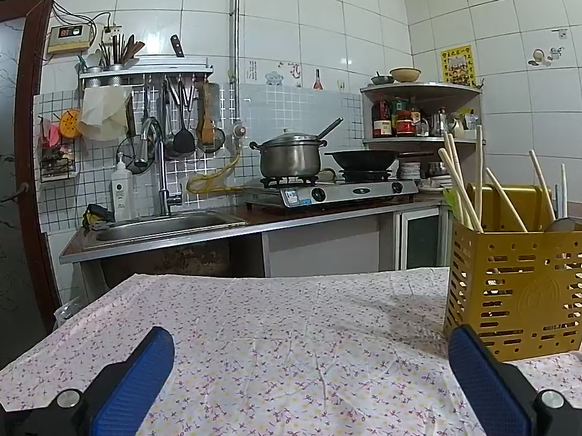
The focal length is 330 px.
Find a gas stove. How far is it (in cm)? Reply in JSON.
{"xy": [286, 195], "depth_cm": 111.8}
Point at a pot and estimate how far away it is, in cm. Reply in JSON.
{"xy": [289, 154], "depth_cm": 124.0}
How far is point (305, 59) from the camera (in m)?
1.627
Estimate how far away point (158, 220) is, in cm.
116.0
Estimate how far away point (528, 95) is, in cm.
143.9
